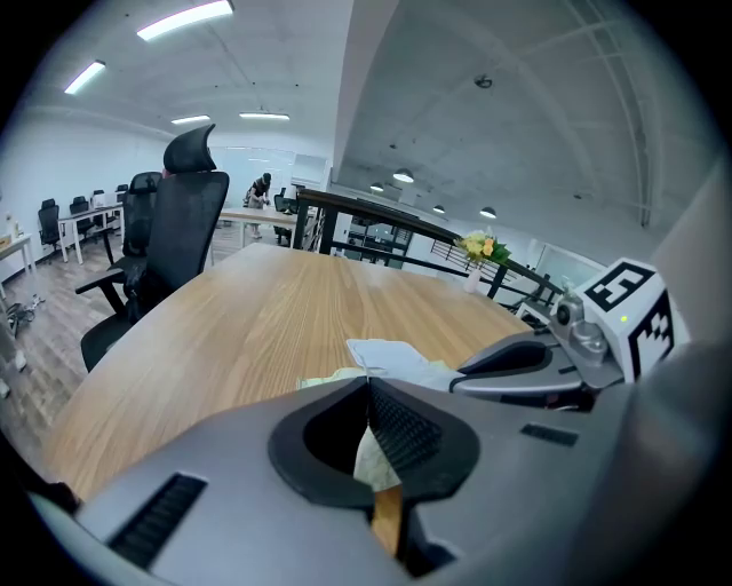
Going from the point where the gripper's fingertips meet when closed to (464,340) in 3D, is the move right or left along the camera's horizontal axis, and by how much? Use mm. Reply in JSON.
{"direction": "right", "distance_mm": 230}

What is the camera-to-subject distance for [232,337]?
0.214 metres

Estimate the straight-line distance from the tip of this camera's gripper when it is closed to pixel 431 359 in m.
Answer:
0.217

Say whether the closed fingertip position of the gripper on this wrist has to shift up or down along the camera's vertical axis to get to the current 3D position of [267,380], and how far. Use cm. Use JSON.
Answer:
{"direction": "down", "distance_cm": 5.1}

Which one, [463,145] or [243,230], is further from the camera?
[463,145]

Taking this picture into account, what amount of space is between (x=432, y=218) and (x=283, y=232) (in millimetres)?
5937

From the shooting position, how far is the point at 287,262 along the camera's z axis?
53.3 cm

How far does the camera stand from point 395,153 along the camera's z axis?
414.6 centimetres

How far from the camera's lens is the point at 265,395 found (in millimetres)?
160

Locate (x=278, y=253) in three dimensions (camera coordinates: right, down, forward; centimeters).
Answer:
(-32.2, -14.6, 59.2)

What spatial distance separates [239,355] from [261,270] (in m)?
0.307

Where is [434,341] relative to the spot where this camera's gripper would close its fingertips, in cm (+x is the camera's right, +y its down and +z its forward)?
(13.5, 4.9, 23.1)

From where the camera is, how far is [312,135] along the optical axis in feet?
11.316

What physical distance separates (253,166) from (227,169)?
2.427 ft

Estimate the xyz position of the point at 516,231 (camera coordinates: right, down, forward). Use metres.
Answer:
(5.116, -2.081, 4.614)

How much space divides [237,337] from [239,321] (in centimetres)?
3.9

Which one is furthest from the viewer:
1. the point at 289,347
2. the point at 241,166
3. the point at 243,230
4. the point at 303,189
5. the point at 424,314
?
the point at 241,166

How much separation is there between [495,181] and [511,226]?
5.869 ft

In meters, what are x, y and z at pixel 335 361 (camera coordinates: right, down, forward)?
(-0.043, 0.097, 0.235)

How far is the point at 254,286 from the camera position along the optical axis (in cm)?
35.3

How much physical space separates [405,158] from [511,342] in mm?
5810

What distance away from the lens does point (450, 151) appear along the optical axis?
11.034 ft

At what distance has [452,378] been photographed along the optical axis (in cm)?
14.2

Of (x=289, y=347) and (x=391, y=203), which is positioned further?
(x=391, y=203)

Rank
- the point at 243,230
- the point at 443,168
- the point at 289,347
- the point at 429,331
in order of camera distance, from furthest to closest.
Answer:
1. the point at 443,168
2. the point at 243,230
3. the point at 429,331
4. the point at 289,347

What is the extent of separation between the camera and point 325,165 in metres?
4.068

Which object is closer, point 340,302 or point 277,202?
point 340,302
